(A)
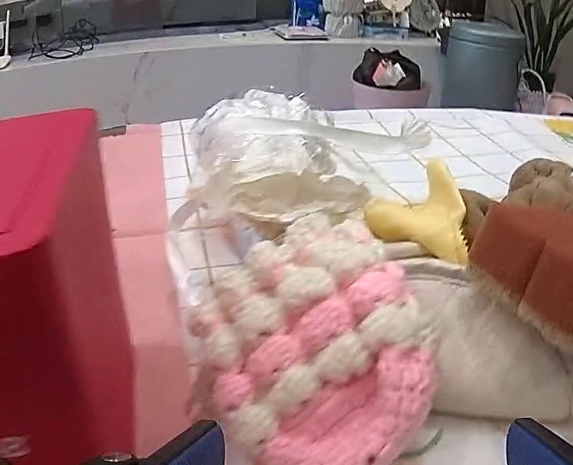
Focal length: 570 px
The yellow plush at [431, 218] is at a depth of 311 mm.
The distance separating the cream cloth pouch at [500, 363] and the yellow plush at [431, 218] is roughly 111 mm.
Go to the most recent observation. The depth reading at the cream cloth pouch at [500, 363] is 219 mm.
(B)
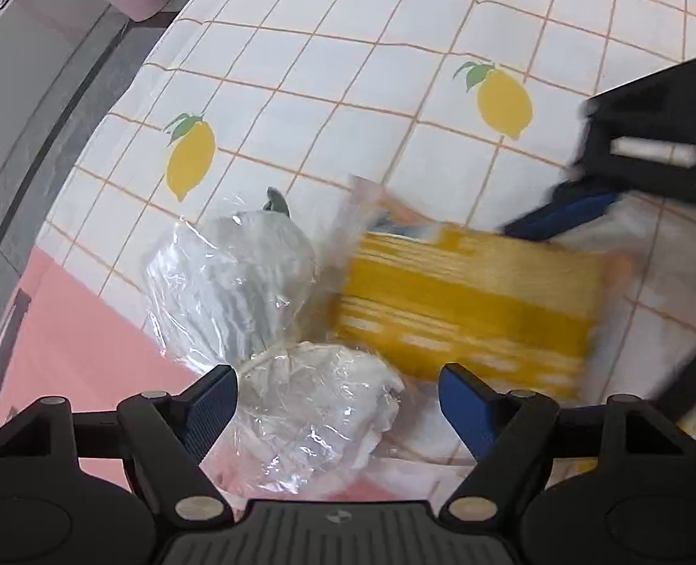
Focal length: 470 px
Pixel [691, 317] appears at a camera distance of 154 mm.
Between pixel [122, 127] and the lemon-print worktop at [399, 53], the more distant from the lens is pixel [122, 127].
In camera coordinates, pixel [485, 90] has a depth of 213 mm.
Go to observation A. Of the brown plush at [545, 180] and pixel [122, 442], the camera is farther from the brown plush at [545, 180].
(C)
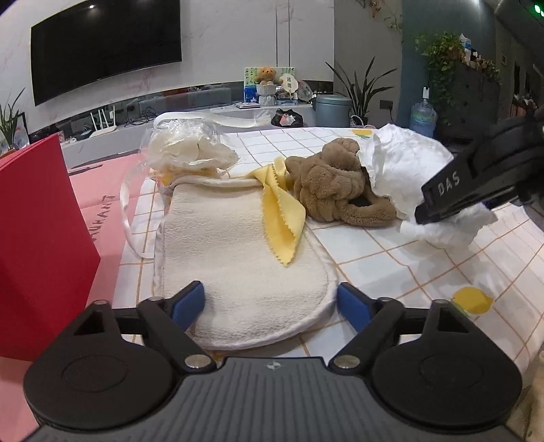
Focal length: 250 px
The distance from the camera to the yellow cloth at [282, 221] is 186 mm.
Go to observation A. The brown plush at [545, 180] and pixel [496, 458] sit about 175 mm from each other.
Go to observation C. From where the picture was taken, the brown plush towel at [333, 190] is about 217 mm away.
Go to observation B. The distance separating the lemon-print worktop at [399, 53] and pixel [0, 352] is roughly 341 mm.
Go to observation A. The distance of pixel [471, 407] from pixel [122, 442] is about 140 mm.
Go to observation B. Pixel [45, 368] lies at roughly 255 mm from the camera.
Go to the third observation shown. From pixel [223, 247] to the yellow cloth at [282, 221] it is 46 mm.
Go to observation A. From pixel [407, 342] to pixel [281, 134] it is 125 mm.
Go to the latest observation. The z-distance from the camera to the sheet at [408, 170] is 185 mm.
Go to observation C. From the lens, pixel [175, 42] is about 1251 mm away.
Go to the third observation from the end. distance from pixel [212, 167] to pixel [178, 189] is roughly 164 mm
